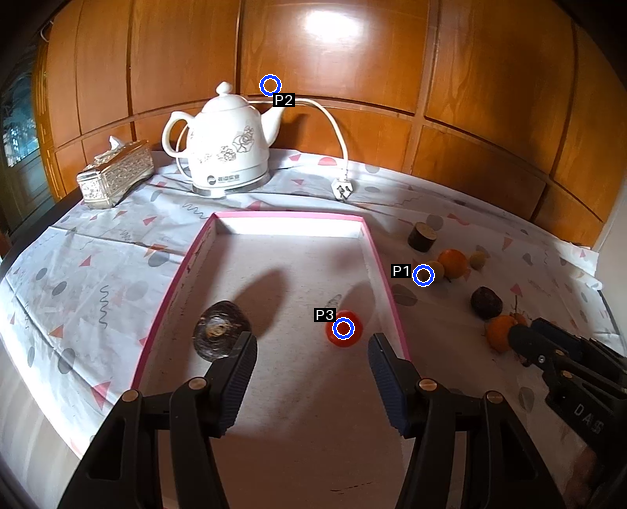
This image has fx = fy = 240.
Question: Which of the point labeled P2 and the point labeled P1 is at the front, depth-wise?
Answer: The point labeled P1

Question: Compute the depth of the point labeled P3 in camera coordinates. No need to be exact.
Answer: 17 centimeters

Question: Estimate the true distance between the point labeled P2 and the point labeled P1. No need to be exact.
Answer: 46 centimeters

